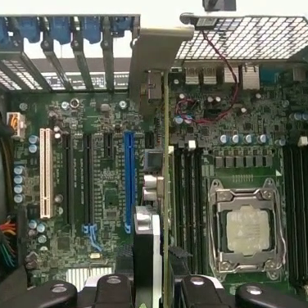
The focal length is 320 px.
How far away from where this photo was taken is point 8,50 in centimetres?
21.3

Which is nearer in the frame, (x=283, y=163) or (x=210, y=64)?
(x=210, y=64)

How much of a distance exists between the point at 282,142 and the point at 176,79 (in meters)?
0.127

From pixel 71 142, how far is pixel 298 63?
0.237 m

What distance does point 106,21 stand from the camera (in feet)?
0.698

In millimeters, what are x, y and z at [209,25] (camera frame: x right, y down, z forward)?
(35, -81, 205)

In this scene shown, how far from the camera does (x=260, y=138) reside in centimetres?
33.5

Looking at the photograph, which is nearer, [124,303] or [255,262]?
[124,303]

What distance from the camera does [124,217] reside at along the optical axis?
0.321 metres

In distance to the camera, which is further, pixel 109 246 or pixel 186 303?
pixel 109 246

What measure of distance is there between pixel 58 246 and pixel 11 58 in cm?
18.1

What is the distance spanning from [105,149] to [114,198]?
0.164ft

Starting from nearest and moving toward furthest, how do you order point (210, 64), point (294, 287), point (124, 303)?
1. point (124, 303)
2. point (210, 64)
3. point (294, 287)

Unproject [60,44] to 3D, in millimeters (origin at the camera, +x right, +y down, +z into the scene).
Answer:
(-64, -75, 216)

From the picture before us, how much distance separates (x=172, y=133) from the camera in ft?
1.084

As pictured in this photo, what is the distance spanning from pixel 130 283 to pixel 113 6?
0.147 meters

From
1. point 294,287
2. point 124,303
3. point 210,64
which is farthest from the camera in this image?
point 294,287

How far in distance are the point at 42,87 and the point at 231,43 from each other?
0.575ft

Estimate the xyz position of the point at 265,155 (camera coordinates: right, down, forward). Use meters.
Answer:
(0.115, 0.001, 0.341)

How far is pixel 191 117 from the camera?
0.333m

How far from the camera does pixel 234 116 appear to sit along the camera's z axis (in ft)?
1.116

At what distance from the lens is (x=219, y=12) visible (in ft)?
0.618

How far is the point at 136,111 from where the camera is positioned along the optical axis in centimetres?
33.0
